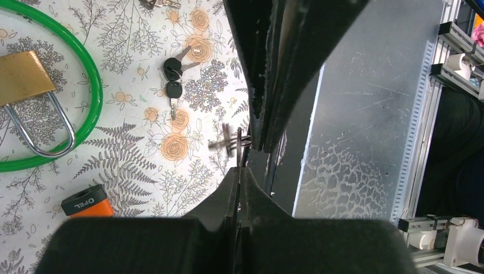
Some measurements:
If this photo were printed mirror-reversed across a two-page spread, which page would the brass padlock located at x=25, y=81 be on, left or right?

Right

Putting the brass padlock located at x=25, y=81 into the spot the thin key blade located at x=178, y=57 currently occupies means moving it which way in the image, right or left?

Right

